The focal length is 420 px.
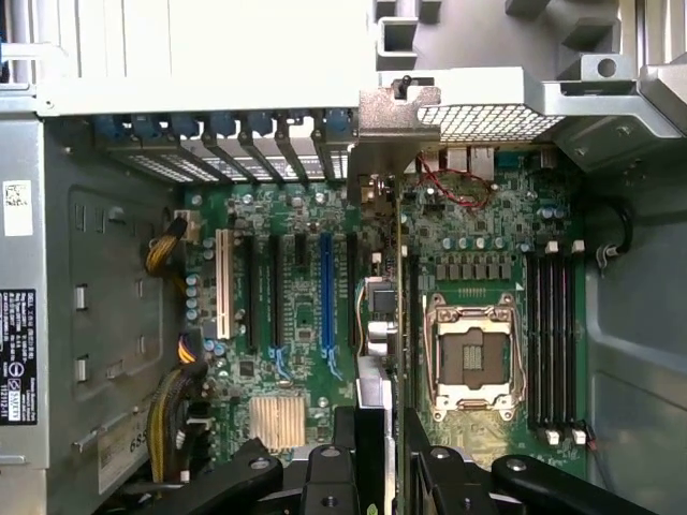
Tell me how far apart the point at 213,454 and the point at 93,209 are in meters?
0.218

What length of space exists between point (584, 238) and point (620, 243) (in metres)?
0.039

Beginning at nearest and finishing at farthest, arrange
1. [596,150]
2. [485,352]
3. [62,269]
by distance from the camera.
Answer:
[62,269], [596,150], [485,352]

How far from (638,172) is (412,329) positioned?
187mm

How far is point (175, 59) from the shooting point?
0.367 metres

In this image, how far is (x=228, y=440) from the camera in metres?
0.344

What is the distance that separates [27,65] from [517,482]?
0.311 meters

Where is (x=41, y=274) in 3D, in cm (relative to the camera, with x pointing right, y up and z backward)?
(-14.2, -0.5, -19.8)

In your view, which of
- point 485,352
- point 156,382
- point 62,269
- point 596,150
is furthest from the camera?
point 485,352

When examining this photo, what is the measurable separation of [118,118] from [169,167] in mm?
61

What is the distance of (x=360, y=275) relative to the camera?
0.341 m

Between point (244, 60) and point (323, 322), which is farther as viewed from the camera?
point (244, 60)

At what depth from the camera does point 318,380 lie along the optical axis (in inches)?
13.49

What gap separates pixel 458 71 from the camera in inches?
7.43

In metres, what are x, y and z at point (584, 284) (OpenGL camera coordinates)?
(0.194, -0.018, -0.337)

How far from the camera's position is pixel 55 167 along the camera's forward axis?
0.206 m

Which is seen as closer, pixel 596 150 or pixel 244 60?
pixel 596 150

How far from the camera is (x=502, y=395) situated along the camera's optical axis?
1.101 ft

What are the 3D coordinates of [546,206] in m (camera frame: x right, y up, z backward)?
(0.164, 0.045, -0.338)

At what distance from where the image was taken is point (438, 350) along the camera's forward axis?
33.4 cm

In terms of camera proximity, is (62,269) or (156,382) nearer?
(62,269)

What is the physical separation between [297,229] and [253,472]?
26.4 centimetres

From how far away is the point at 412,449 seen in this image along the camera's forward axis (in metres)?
0.105
